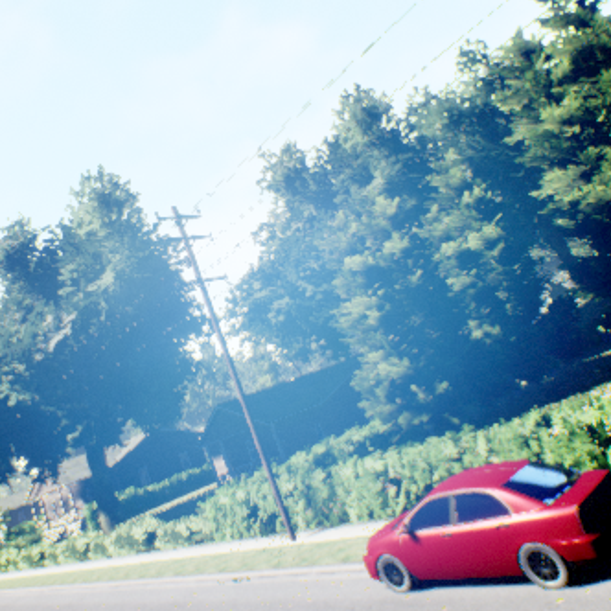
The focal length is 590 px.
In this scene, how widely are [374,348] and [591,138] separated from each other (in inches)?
962

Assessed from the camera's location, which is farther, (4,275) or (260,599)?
(4,275)

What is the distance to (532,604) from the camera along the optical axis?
9.99 m

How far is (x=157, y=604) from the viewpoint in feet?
58.1

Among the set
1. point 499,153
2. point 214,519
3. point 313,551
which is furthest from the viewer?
point 499,153

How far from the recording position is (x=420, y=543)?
38.4ft

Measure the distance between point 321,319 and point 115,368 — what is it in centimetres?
2196

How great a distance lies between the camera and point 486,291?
126ft

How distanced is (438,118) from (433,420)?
1838 inches

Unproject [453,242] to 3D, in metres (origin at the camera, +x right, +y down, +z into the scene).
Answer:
(8.90, -4.16, 38.83)

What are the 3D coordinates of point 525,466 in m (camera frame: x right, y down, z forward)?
(3.68, 2.74, 11.40)

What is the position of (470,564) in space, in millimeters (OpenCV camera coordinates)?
(2659, 4350, 11148)

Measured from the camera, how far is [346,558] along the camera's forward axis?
15.4 m

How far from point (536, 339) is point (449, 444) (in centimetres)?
2342

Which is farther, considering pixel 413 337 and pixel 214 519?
pixel 413 337

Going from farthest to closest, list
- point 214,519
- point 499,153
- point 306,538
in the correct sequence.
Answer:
point 499,153 > point 214,519 > point 306,538

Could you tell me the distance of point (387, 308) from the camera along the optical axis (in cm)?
3047

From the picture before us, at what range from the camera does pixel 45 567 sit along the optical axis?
36005mm

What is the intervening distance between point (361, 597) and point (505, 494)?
13.2ft

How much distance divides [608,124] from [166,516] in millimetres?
39546

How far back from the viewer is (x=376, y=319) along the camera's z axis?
100ft

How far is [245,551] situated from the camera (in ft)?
66.8

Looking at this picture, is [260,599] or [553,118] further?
[553,118]
